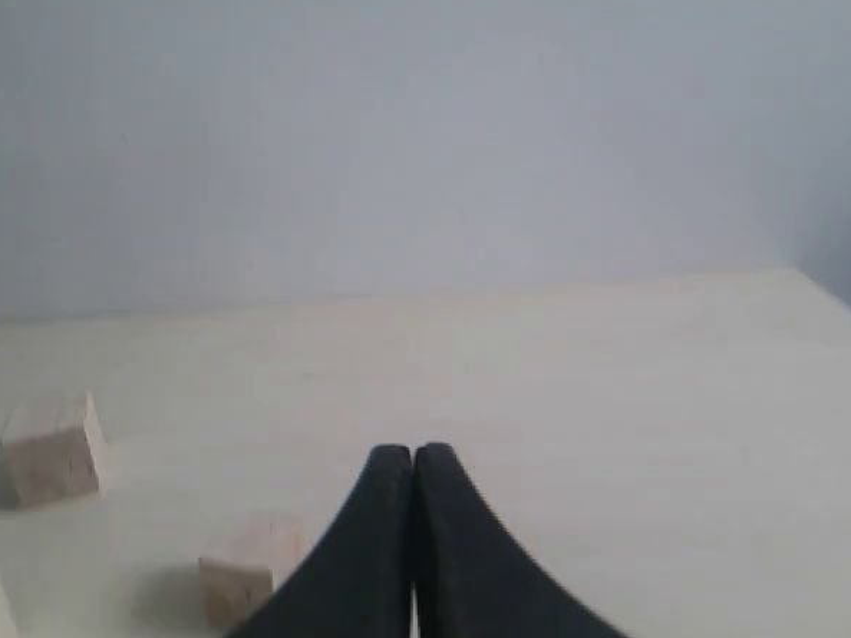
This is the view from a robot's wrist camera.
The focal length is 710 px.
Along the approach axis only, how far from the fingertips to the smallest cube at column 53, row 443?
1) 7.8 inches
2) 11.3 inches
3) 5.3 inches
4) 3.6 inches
2)
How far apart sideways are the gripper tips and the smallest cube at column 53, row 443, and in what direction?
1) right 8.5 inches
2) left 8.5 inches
2)
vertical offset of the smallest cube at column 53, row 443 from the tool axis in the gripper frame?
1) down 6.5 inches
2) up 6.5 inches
1)
